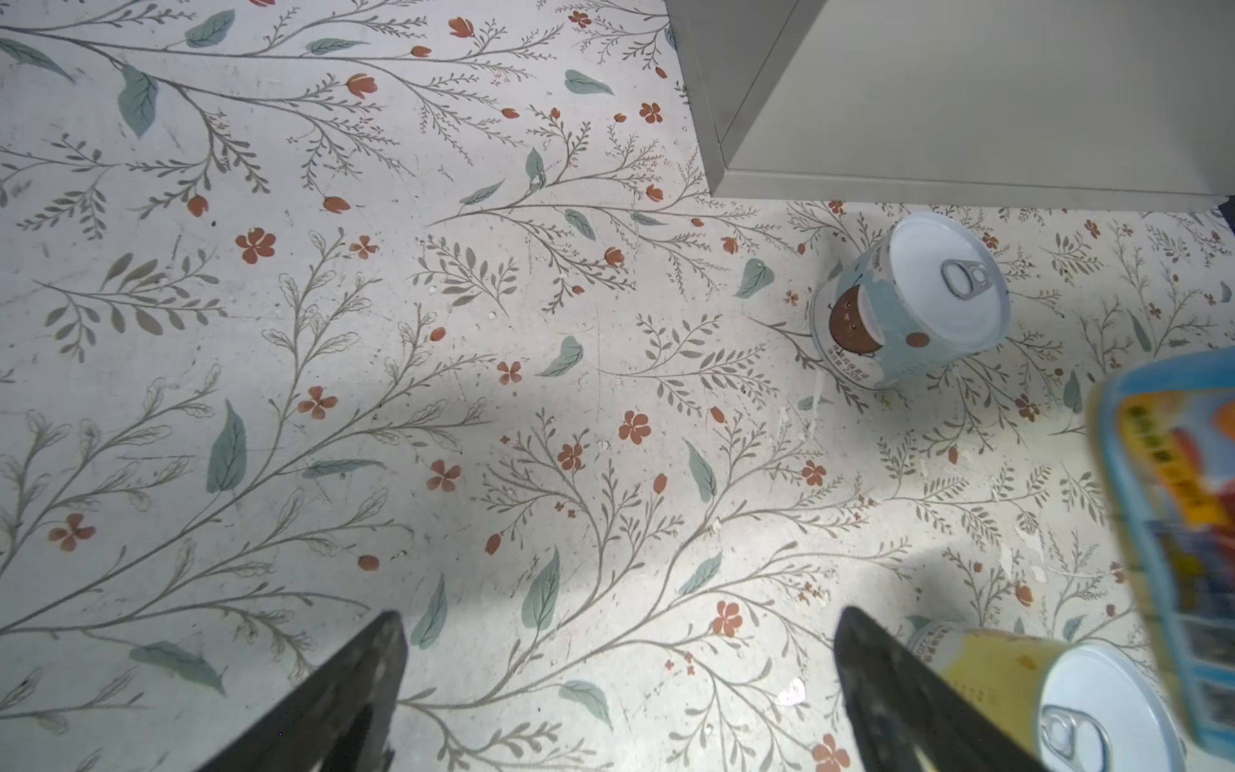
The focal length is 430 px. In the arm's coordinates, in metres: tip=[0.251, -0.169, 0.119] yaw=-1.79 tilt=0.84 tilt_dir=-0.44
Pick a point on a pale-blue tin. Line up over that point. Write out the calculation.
Pale-blue tin: pixel (908, 302)
Where the gripper would land: (557, 595)
Gap right in the image ≈ 0.156 m
Gap up in the image ≈ 0.121 m
Image right, in the arm's axes = (cos(yaw), sin(yaw)) = (cos(-1.79), sin(-1.79)) = (-0.217, -0.976)
Image up, in the arm's axes = (-sin(yaw), cos(yaw)) = (0.976, -0.217)
Move = gap right × image right + gap up × image up = 0.156 × (-0.217, -0.976) + 0.121 × (0.976, -0.217) = (0.084, -0.179) m
Goal = tip + move = (0.251, -0.169) + (0.084, -0.179) = (0.335, -0.348) m
Length of the move = √(0.084² + (-0.179)²) = 0.198 m
Already lined up (within 0.02 m)? 0.198 ≥ 0.02, so no
